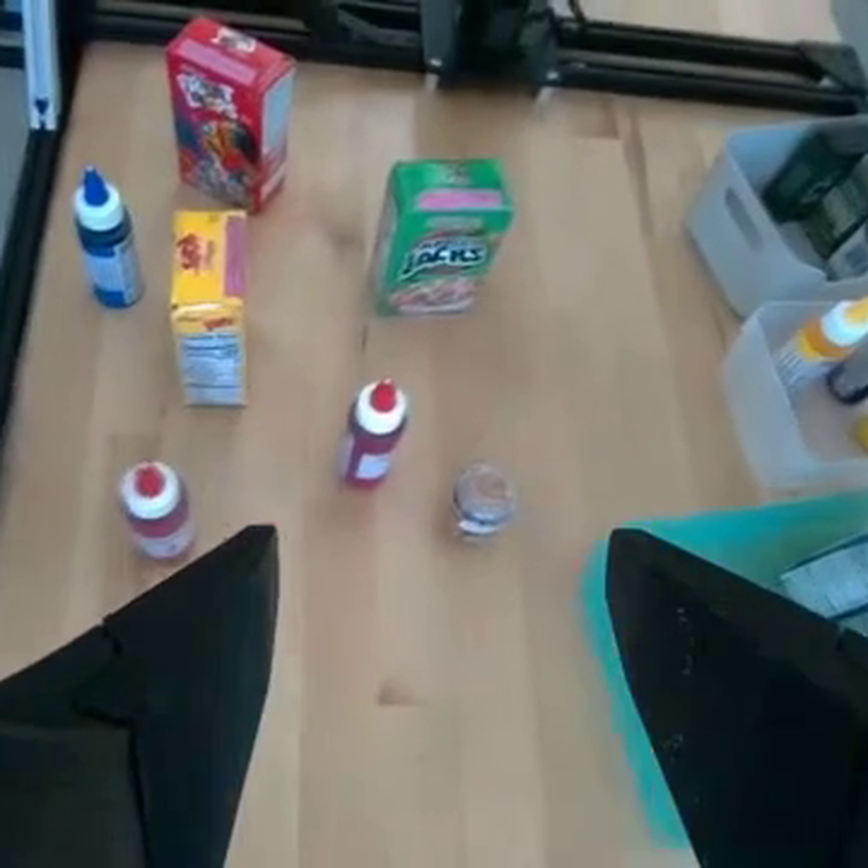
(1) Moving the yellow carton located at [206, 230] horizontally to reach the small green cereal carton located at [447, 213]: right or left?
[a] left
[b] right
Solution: b
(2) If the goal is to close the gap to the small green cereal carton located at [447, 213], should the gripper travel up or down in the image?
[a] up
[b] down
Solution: a
